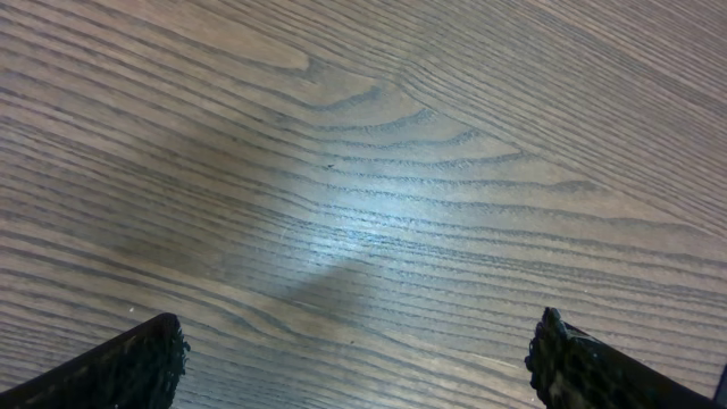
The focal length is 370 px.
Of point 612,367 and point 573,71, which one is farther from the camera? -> When point 573,71 and point 612,367 are compared by camera distance, the farther is point 573,71.
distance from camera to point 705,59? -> Point 705,59 lies at roughly 10.0 inches from the camera.
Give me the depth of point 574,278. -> In this image, the depth of point 574,278 is roughly 8.7 inches.
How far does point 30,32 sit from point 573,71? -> The distance separating point 573,71 and point 30,32 is roughly 11.3 inches.
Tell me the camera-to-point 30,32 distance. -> Looking through the camera, point 30,32 is about 6.5 inches away.
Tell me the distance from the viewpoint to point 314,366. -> Measured from the camera, point 314,366 is 7.2 inches away.
